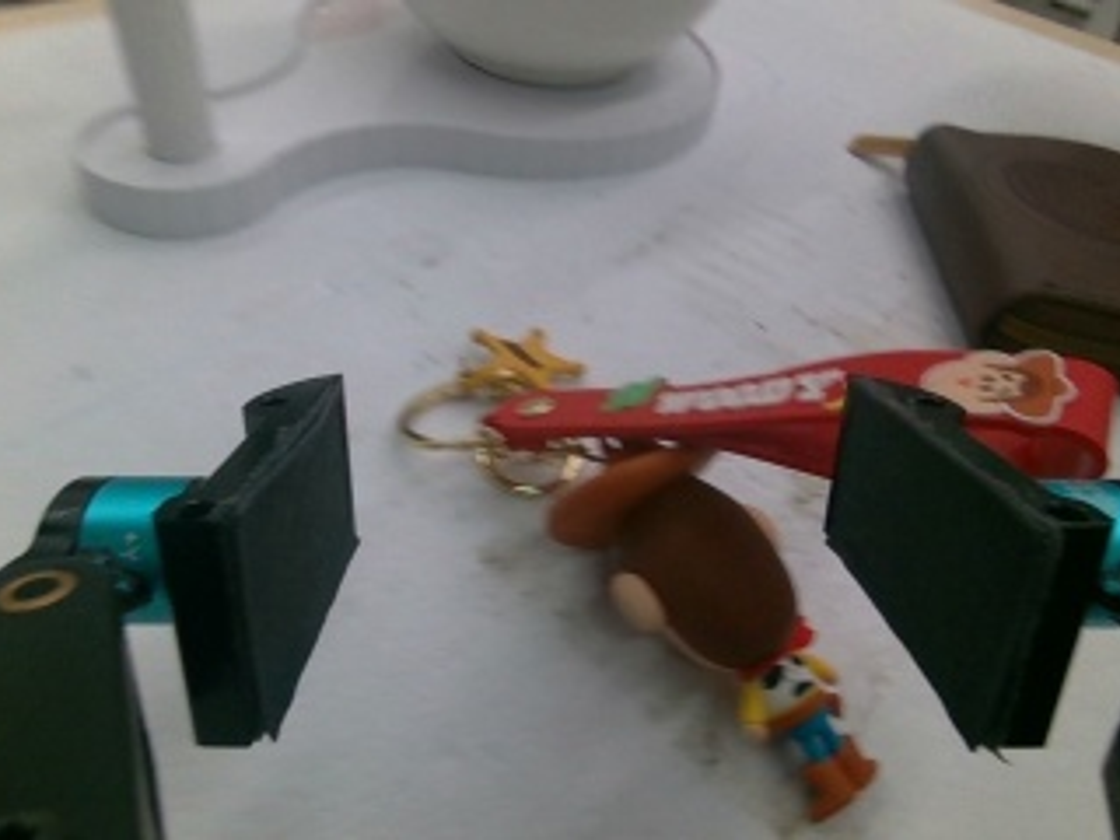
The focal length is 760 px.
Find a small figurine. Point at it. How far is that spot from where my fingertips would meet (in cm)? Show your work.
Where the fingertips would meet: at (590, 470), depth ≈ 11.4 cm
Small figurine: at (698, 586), depth ≈ 13.6 cm
Ahead = object depth − fingertip depth = 13.6 − 11.4 = 2.2 cm
Right of the fingertips ≈ 2.1 cm
Down from the fingertips ≈ 2.2 cm
Straight-line distance = √(ahead² + right² + down²) = √(2.2² + 2.1² + 2.2²) = 3.8 cm
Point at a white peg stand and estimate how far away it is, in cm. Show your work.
Location: (397, 106)
Edge pixels: (96, 119), (708, 119)
Span in the image = 708 − 96 = 612 px
Real span ≈ 21.2 cm
Depth = focal length × real span / span in the image = 760 × 21.2 / 612 = 26.3 cm
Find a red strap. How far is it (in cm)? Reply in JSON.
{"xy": [1037, 397], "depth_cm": 13.2}
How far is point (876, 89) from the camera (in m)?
0.36
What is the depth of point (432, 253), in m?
0.23
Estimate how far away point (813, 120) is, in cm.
32.7
